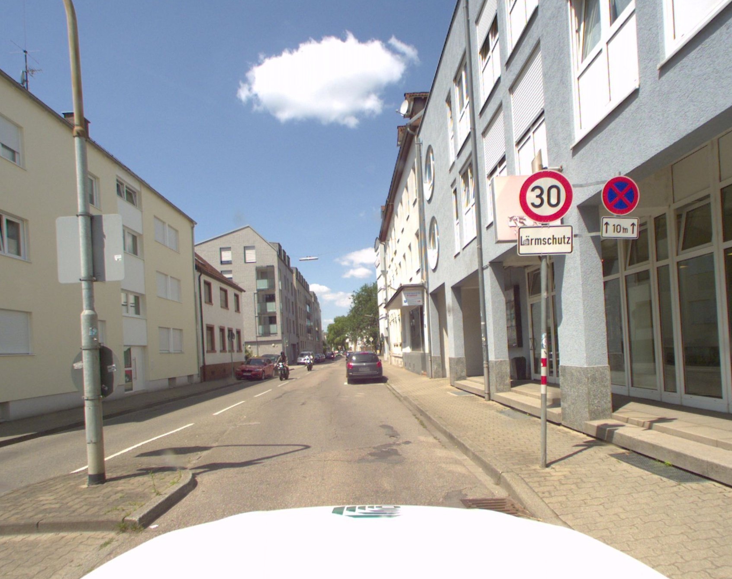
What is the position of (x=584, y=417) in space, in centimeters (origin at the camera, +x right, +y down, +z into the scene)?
(326, 189, 611)

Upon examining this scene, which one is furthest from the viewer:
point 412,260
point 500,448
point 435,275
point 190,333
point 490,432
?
point 190,333

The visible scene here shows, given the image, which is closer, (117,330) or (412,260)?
(117,330)

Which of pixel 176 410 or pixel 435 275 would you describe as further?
pixel 435 275

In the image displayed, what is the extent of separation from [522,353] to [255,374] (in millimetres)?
18010

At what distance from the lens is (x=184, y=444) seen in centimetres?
696

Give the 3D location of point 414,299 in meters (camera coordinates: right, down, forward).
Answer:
(2.21, 0.48, 19.12)

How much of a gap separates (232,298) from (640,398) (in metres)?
29.9

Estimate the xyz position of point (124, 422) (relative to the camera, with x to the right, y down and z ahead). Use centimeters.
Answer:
(-638, 346, 1062)

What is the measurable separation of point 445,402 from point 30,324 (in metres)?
12.5

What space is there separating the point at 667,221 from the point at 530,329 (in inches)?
212

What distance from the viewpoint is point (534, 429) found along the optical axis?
6769mm

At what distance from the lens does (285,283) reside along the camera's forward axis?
5856cm

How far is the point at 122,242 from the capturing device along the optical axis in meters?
4.90

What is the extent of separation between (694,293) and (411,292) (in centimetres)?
1041

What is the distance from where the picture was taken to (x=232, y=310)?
32493 millimetres

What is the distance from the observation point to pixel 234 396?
53.2 feet

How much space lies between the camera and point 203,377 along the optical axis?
2524cm

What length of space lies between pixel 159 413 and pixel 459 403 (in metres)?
8.95

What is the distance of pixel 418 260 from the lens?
2094 cm

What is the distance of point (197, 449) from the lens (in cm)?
646

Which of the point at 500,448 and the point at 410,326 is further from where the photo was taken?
the point at 410,326

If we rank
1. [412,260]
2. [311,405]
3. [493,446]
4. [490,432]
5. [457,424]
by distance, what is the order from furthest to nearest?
[412,260] > [311,405] > [457,424] > [490,432] > [493,446]
